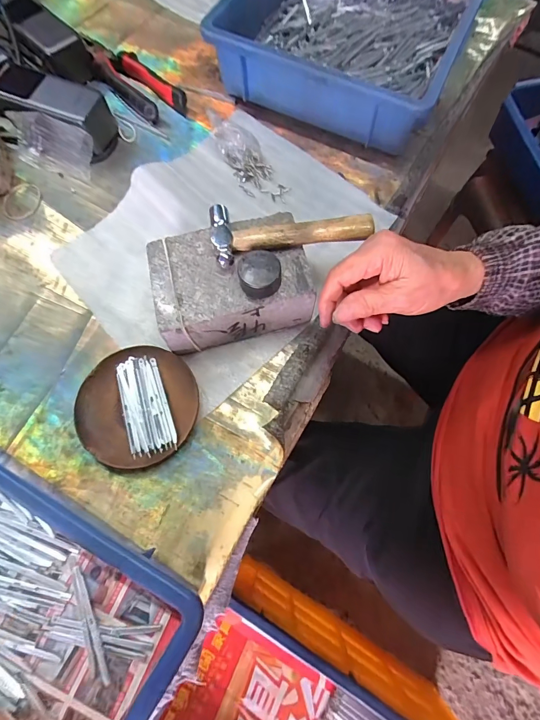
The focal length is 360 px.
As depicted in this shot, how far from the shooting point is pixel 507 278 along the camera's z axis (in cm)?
28.4

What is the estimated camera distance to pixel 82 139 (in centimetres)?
44.5

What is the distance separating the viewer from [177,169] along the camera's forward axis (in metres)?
0.455

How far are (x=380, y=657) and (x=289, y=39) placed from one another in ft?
3.497

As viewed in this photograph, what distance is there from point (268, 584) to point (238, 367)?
21.65 inches

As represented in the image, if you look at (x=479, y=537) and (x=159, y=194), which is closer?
(x=479, y=537)

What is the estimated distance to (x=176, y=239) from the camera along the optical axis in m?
0.354

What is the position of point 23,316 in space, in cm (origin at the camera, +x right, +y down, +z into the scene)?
(-27.0, -4.5, 40.4)

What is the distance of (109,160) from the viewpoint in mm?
479

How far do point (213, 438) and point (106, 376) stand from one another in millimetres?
124

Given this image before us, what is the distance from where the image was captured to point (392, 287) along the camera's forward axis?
10.77 inches

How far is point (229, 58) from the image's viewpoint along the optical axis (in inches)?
17.55

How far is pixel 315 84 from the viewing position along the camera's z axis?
42.4 cm

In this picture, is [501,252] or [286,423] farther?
[286,423]

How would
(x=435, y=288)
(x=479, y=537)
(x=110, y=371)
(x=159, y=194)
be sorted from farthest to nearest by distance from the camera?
(x=159, y=194), (x=110, y=371), (x=479, y=537), (x=435, y=288)

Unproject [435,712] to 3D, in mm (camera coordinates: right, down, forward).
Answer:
(275, 585, 566)

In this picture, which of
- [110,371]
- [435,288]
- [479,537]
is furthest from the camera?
[110,371]

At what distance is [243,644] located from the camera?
509mm

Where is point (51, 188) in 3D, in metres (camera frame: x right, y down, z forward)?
(-0.274, -0.214, 0.467)

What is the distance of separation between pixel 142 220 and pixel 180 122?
0.179 m

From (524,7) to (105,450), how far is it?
0.811 metres

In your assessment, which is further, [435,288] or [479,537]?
[479,537]

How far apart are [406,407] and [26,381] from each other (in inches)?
30.75
